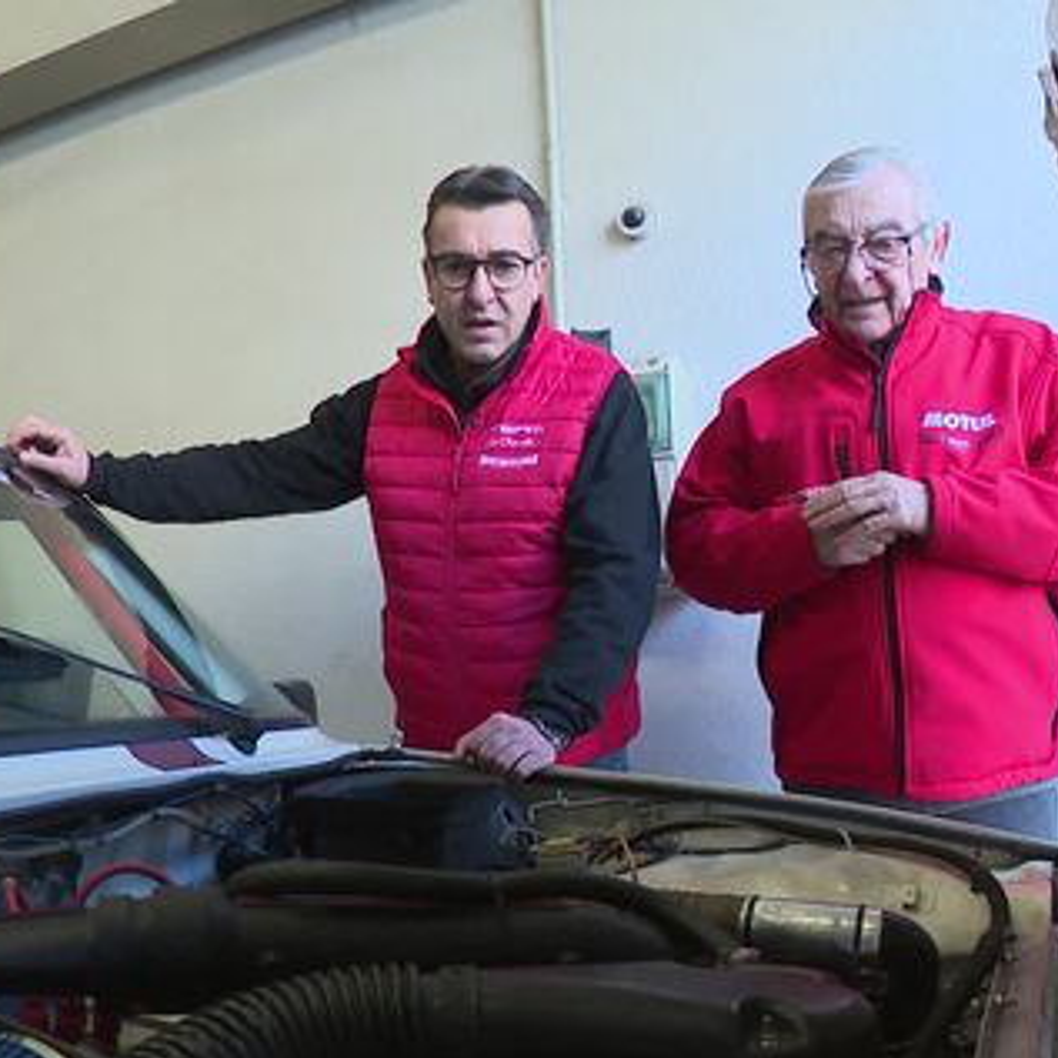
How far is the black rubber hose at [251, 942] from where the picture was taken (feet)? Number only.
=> 3.8
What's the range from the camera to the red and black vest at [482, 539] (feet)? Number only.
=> 6.5
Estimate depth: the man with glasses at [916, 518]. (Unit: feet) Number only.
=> 5.8
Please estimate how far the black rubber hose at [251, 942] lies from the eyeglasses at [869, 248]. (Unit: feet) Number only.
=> 3.6
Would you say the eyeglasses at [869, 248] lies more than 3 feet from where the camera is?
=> yes
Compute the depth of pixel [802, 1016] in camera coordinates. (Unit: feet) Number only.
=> 3.4
